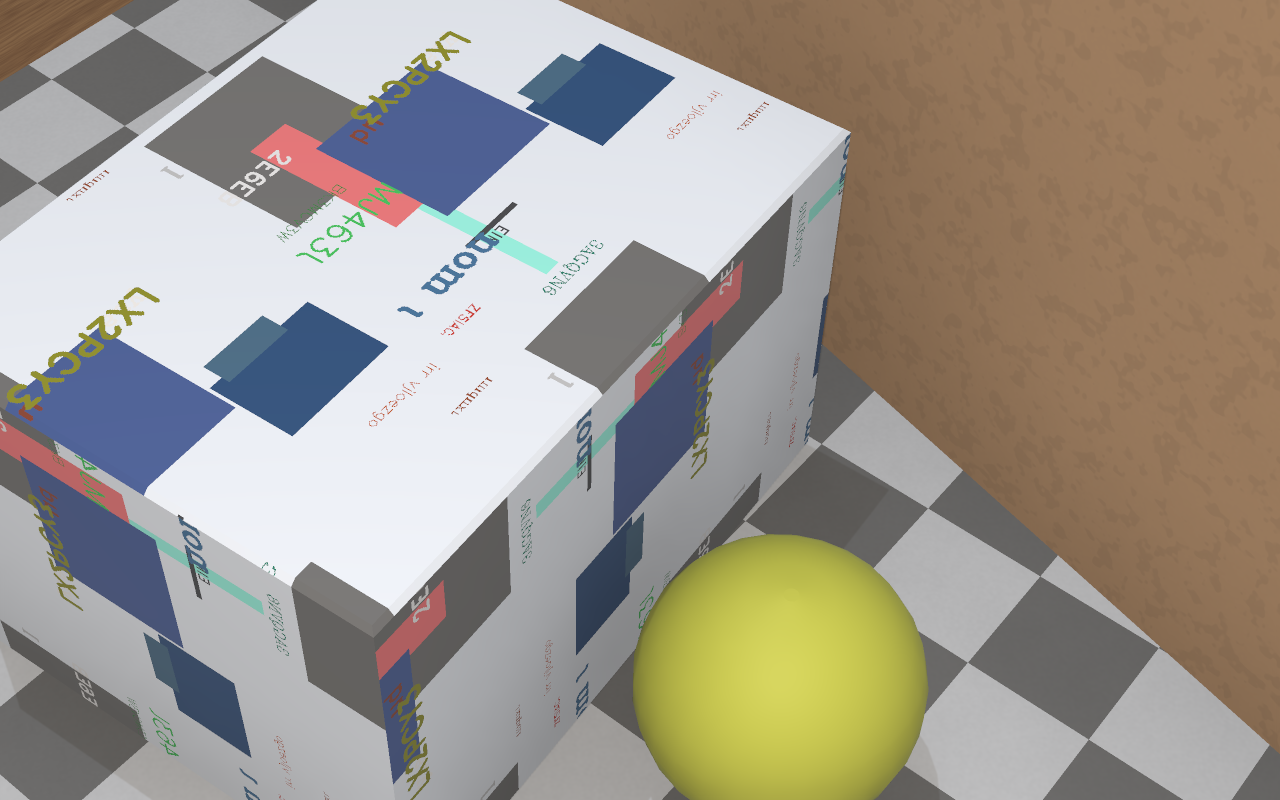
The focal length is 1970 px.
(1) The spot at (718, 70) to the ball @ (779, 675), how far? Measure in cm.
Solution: 11.7 centimetres.
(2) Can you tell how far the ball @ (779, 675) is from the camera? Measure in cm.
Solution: 24.7 centimetres.
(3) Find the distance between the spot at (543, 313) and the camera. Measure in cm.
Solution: 24.5 centimetres.
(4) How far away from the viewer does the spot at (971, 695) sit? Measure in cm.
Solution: 28.9 centimetres.
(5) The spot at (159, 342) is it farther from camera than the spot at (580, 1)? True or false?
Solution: False.
